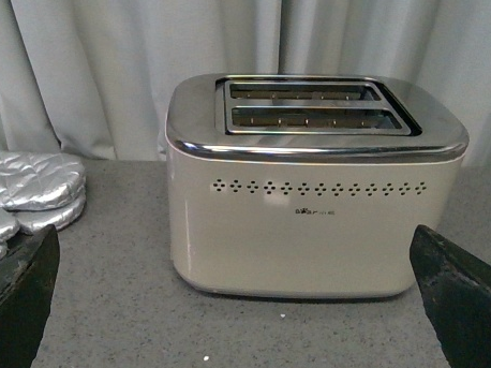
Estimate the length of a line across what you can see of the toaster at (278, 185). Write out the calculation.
True span ≈ 23.1 cm
Edges: (168, 183), (450, 190)
Span in pixels = √((450 - 168)² + (190 - 183)²) = 282 px
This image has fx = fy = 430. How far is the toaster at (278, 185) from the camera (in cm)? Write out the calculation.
Distance from the camera = focal length × true span / span in pixels = 430 × 23.1 / 282 = 35.2 cm
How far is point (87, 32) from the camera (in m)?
0.557
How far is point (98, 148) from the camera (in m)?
0.624
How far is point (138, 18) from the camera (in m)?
0.530
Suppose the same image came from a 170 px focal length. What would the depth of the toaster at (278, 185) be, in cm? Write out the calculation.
Distance from the camera = focal length × true span / span in pixels = 170 × 23.1 / 282 = 13.9 cm
